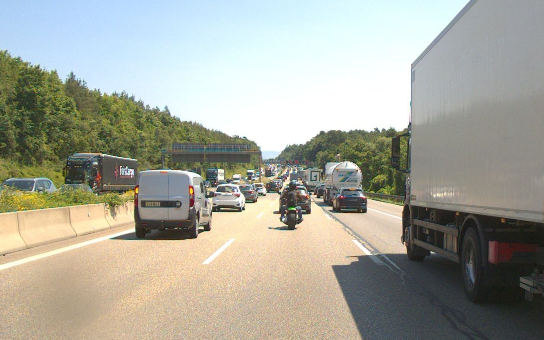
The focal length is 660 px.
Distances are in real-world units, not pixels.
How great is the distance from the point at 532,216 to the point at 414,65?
269 inches

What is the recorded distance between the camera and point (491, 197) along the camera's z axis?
7911 mm

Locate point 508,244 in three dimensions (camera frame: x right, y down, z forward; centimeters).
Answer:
(273, 81, 748)

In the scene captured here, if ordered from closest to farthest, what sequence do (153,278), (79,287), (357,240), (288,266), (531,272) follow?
(531,272) < (79,287) < (153,278) < (288,266) < (357,240)

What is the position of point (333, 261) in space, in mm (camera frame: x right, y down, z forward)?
(1253, 1777, 13407)

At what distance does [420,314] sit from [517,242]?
1.46 m

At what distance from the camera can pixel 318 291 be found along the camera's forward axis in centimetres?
953

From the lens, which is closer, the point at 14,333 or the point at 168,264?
the point at 14,333

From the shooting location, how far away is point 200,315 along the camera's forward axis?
7790 millimetres

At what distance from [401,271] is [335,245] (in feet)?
16.8

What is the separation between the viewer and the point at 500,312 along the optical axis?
797cm

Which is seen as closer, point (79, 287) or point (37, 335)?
point (37, 335)

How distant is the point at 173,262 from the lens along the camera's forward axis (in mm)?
13216

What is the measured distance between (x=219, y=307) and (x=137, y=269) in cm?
415

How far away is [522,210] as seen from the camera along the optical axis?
6813mm

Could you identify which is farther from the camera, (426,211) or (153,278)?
(426,211)

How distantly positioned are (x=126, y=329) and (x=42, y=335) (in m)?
0.82

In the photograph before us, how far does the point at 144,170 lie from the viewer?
1825 cm

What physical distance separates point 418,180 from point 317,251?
3.64m

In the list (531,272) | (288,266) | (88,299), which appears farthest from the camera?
(288,266)

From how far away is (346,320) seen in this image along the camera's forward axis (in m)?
7.53

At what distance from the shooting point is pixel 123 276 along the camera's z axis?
11.1 m

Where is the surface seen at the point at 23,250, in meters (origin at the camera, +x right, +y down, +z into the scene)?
(-5.59, 1.74, 15.21)
